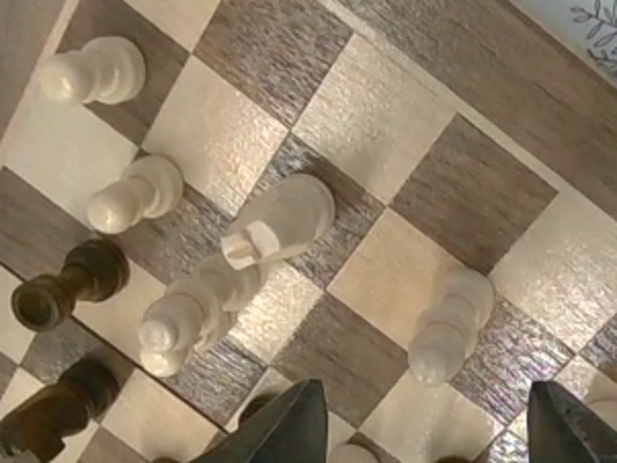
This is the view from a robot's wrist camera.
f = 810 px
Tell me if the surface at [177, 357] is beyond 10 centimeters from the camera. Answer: Yes
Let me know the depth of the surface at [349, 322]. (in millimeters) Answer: Close to 216 millimeters.
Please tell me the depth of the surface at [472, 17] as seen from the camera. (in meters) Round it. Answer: It's roughly 0.18 meters from the lens.
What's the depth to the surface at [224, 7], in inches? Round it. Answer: About 8 inches from the camera.
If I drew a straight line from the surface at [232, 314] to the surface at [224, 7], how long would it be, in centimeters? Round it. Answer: approx 8 centimeters
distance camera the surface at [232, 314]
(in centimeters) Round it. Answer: I'd say 23 centimeters.
